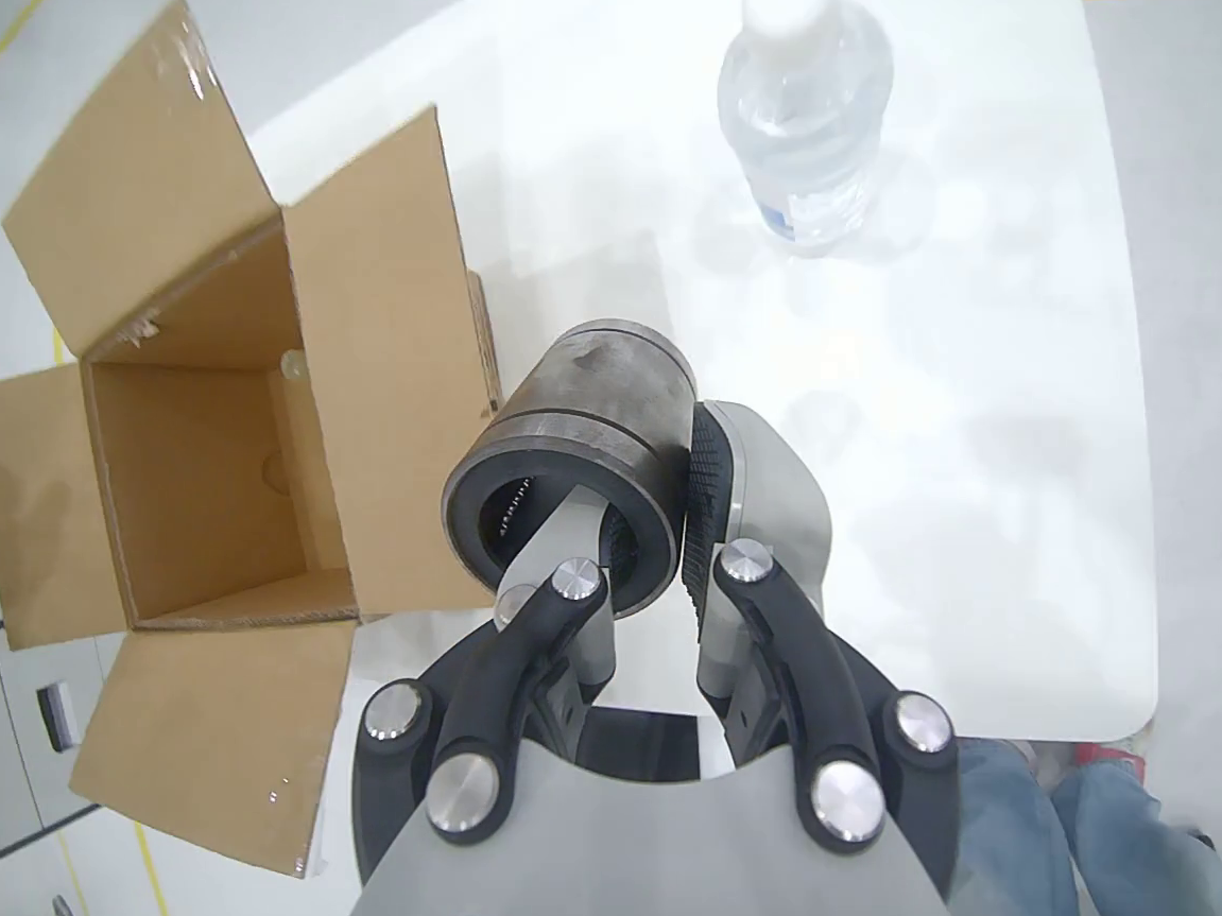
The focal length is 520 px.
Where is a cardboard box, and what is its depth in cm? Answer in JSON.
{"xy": [203, 500], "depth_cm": 46.5}
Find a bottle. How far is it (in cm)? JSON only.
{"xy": [807, 75], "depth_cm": 17.7}
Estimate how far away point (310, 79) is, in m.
1.343
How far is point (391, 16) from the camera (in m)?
1.238
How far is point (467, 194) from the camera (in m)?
0.430
